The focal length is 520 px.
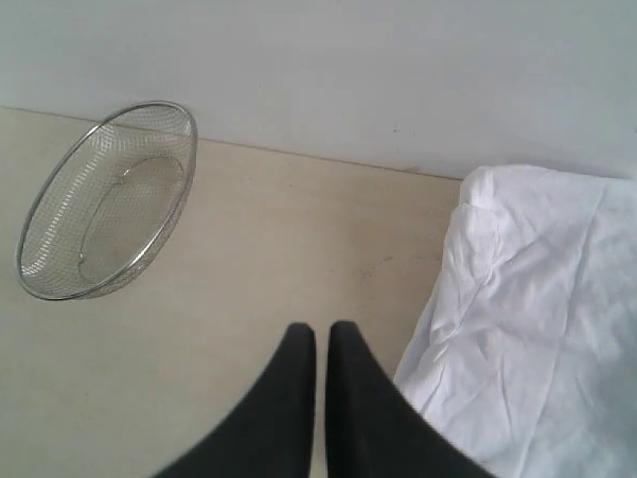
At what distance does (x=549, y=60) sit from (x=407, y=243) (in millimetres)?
235

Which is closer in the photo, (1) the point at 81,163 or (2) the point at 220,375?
(2) the point at 220,375

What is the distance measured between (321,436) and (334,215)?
1.731 ft

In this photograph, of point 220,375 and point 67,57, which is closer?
point 220,375

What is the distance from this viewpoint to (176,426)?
530mm

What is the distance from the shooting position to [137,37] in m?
0.634

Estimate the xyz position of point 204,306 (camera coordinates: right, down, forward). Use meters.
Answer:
(-0.132, 0.078, 0.606)

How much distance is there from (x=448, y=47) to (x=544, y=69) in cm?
8.1

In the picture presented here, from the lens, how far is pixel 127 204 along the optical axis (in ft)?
2.451

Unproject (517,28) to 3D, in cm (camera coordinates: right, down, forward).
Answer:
(15.6, -16.5, 40.5)

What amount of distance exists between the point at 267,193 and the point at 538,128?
0.340 meters

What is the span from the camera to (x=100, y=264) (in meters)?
0.691

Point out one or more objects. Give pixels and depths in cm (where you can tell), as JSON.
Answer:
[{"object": "mesh bowl", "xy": [104, 199]}, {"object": "T-shirt", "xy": [548, 337], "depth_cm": 43.6}]

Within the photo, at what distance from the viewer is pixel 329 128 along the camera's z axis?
632 mm

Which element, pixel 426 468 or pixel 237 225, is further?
pixel 237 225

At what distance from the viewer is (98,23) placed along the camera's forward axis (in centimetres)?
64.3

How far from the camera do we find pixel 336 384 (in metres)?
0.091

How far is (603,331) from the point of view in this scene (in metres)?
0.424
